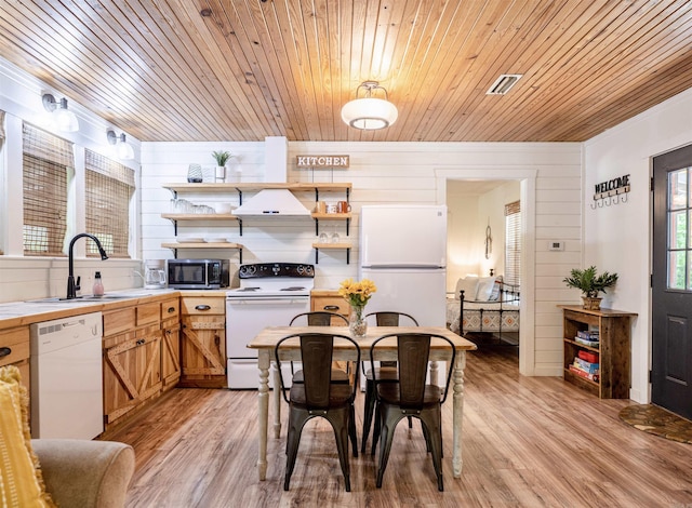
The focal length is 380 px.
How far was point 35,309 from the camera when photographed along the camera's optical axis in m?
2.13

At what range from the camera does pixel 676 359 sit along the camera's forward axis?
3041 mm

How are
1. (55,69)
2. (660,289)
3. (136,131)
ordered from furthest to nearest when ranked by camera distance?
(136,131), (660,289), (55,69)

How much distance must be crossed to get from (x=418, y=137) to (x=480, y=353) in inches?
117

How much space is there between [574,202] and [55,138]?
195 inches

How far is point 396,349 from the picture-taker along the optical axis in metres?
2.16

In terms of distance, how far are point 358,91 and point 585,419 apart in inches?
123

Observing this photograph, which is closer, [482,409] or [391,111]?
[391,111]

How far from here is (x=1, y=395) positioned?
3.45 ft

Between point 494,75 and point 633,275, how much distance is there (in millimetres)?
2293

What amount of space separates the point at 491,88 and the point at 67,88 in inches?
126

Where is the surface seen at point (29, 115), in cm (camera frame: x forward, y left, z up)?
(267, 223, 98)

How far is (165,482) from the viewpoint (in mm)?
2127

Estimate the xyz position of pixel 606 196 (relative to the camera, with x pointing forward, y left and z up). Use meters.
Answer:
(3.82, -2.63, 0.58)

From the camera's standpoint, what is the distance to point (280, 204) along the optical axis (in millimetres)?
3857

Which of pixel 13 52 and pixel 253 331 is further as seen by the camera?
pixel 253 331

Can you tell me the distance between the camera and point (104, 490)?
3.59ft

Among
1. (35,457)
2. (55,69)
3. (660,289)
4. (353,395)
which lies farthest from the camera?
(660,289)

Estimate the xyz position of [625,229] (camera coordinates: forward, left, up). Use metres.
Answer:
(3.57, -2.64, 0.23)

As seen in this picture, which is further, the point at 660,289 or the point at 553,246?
the point at 553,246

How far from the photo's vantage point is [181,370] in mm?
3660

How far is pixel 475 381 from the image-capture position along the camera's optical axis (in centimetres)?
394

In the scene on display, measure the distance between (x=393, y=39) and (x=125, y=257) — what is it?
3.40 metres
